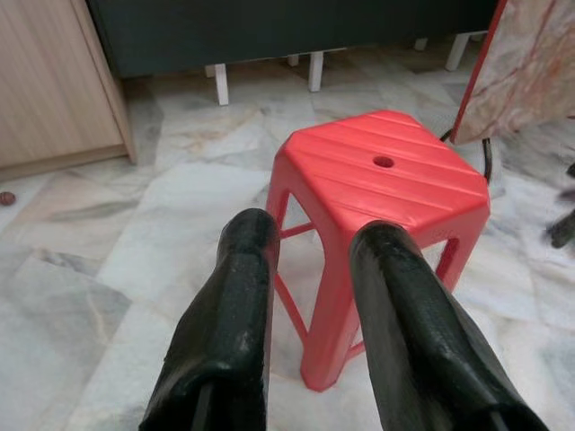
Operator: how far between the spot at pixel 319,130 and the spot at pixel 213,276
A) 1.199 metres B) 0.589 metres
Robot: B
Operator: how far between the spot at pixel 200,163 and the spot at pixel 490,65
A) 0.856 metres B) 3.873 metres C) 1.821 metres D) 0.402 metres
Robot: A
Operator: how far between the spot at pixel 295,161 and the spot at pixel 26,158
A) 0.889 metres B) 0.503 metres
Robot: A
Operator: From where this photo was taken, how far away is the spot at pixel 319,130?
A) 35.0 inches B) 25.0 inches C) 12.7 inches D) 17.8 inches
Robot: B
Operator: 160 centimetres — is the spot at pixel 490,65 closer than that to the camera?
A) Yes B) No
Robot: A
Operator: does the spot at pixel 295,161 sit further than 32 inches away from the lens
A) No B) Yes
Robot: A
